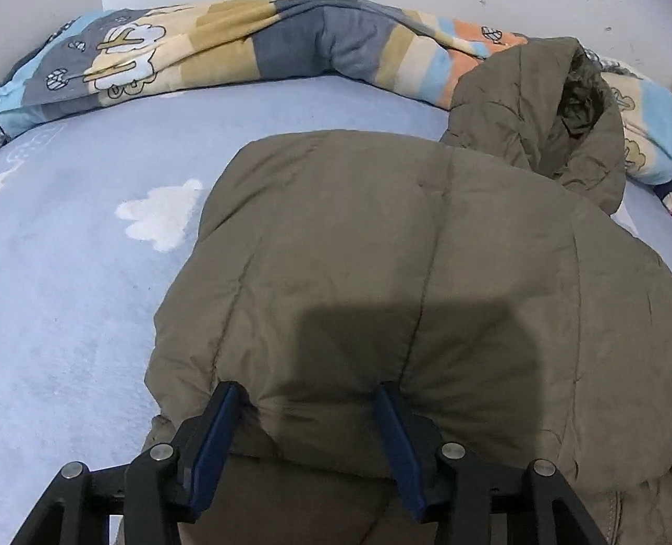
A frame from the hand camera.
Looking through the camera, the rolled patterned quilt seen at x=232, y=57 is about 0.358 m away.
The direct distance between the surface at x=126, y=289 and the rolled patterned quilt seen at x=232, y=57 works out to 0.361 m.
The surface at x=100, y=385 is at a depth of 0.138 m.
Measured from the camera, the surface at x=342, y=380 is 0.105 m away.
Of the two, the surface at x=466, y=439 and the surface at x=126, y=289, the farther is the surface at x=126, y=289.
